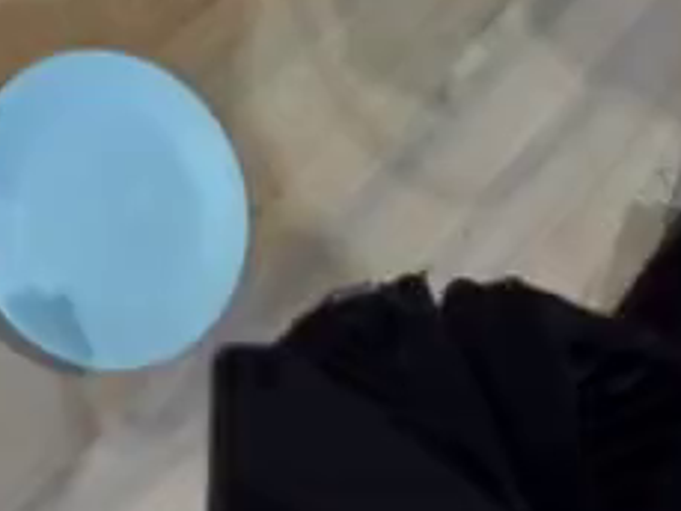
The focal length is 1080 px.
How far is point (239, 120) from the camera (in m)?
0.430
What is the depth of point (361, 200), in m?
0.458
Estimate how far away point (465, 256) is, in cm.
48.8
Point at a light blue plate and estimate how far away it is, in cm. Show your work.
Pixel: (99, 170)
Edges: (104, 51), (104, 369)
Size in the image = 369 - 51 = 318 px
Real size ≈ 11.4 cm
Distance from the camera = focal length · real size / size in the image = 1080 · 11.4 / 318 = 38.7 cm
